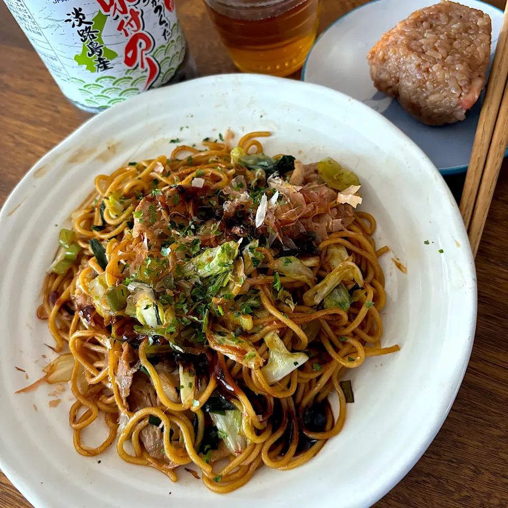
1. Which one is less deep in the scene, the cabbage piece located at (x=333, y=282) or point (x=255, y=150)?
The cabbage piece located at (x=333, y=282).
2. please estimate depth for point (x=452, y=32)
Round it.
Approx. 38 cm.
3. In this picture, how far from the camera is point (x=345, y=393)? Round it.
Approx. 33 cm.
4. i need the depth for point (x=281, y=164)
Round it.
Approx. 37 cm.
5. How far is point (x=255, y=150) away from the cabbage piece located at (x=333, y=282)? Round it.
Approx. 10 cm.
